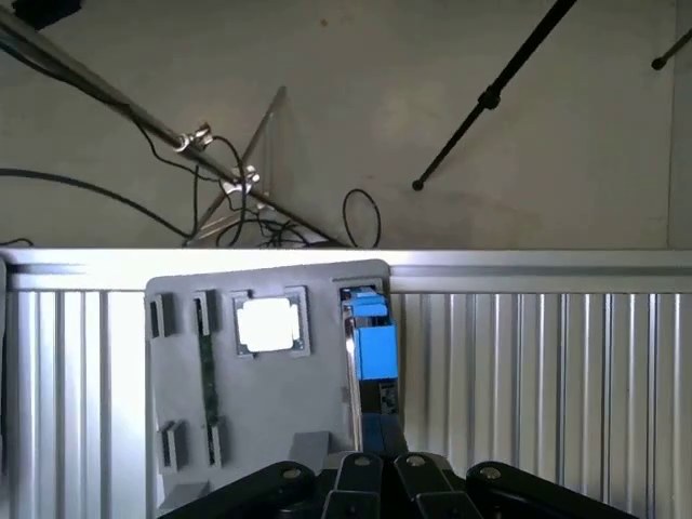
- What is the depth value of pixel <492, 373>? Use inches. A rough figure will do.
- 15 inches
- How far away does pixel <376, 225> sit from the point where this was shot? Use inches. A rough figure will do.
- 47 inches
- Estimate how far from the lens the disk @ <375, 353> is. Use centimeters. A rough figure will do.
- 21 centimeters
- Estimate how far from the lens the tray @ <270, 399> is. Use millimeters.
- 361 millimeters
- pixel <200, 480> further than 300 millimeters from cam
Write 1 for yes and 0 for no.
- 1
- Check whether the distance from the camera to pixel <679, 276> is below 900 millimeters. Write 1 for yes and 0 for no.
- 1
